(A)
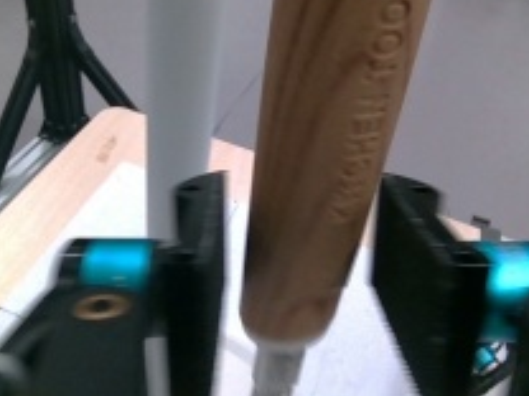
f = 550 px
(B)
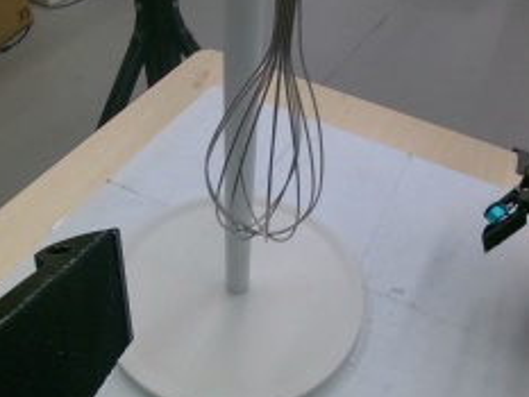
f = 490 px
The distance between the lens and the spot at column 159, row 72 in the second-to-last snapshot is 13.8 centimetres.
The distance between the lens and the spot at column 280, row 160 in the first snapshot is 9.1 centimetres.
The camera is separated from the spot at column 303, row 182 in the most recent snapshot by 50.2 centimetres.
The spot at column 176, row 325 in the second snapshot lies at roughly 37.5 centimetres from the camera.
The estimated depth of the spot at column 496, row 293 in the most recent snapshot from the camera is 41.7 centimetres.
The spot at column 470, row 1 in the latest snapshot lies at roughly 224.7 centimetres from the camera.
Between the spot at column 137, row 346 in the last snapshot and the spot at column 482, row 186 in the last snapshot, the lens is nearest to the spot at column 137, row 346 in the last snapshot.
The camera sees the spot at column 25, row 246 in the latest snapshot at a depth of 44.0 centimetres.
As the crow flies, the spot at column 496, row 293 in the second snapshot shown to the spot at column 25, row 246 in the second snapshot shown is 41.1 centimetres.
